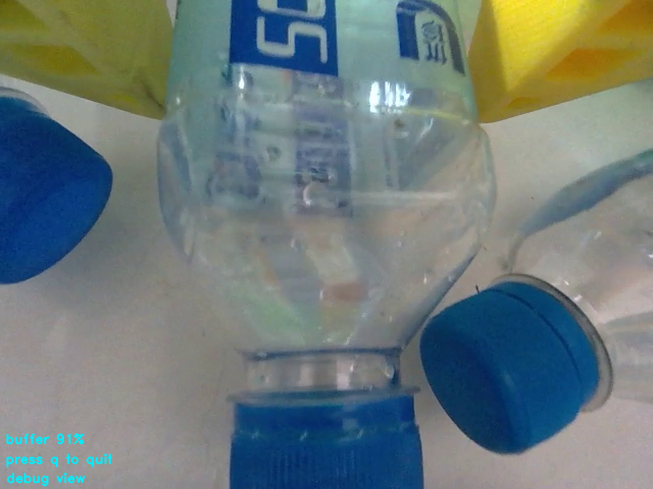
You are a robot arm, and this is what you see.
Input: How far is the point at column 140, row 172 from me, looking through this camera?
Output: 10.6 cm
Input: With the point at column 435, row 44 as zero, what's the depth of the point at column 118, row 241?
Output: 3.2 cm
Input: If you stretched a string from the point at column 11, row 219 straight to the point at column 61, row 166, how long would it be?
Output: 1.2 cm
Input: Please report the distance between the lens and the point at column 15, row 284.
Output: 9.1 cm
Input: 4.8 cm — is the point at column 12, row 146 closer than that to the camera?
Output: nope
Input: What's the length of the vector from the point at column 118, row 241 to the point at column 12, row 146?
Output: 3.6 cm
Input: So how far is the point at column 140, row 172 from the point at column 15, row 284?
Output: 3.9 cm
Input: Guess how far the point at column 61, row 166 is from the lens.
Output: 7.0 cm
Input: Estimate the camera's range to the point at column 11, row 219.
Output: 6.5 cm
